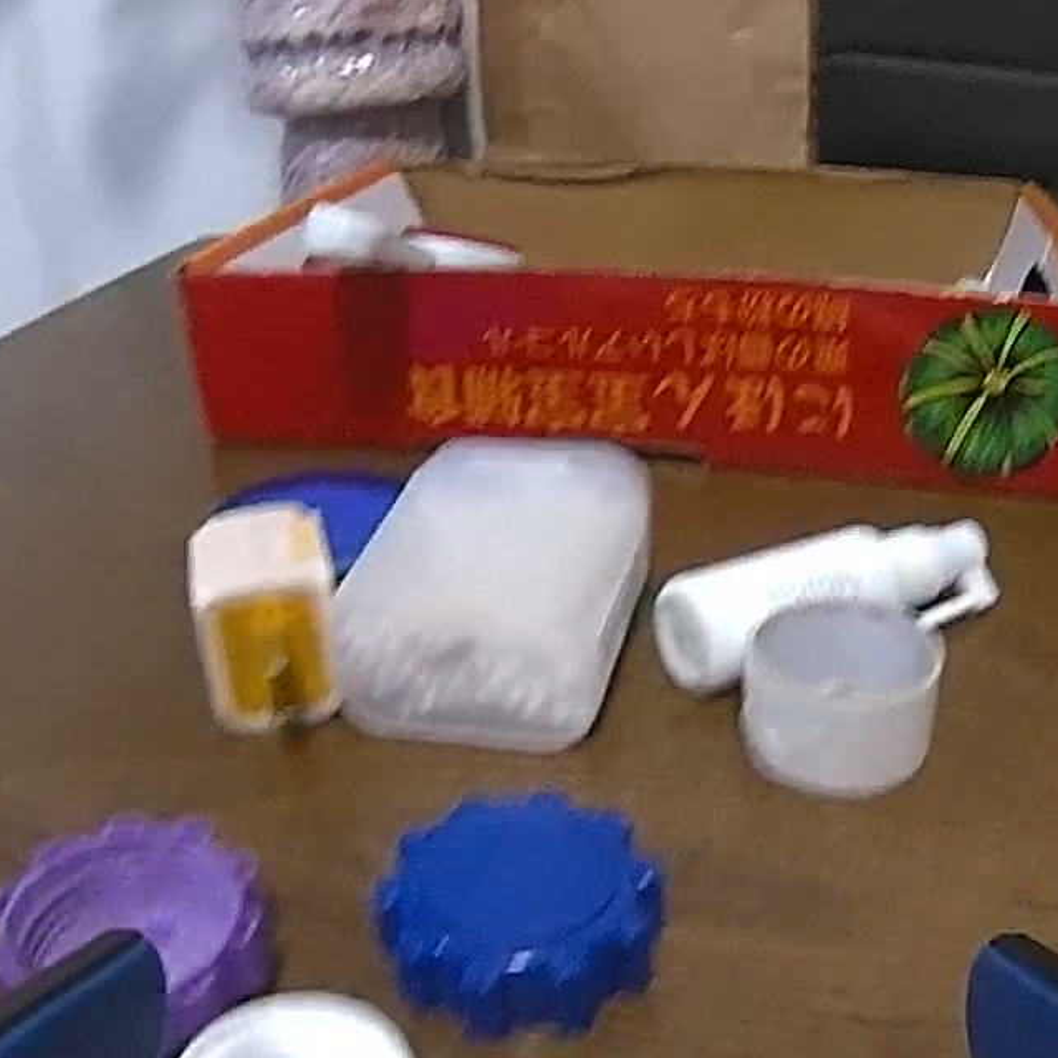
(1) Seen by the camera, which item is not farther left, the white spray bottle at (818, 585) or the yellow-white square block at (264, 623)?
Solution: the white spray bottle
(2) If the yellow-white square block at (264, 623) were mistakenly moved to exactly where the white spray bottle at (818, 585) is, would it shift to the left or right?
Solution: right
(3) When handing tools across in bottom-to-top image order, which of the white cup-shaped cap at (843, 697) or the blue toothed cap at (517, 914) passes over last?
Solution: the white cup-shaped cap
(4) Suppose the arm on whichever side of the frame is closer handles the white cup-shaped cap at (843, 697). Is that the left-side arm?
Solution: no
